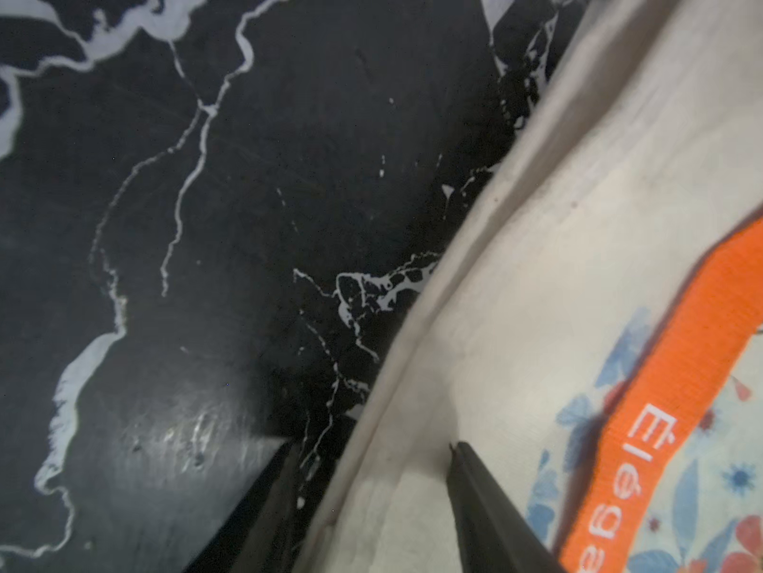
Please estimate how far the cloth near 690,116 lies ahead of the gripper tips along its pointing axis. 3.0 cm
Given the gripper's current pointing direction, how far ahead of the fingertips is the orange strap? 2.2 cm
From the wrist cam's point of view, where is the orange strap relative to the gripper's aim, horizontally and vertically? Right 10.5 cm, up 0.9 cm
How far left or right should I steer the arm to line up with the cloth near 690,116? Right 8.2 cm
vertical offset, wrist-cam image, gripper line to the cloth near 690,116 Up 8.6 cm
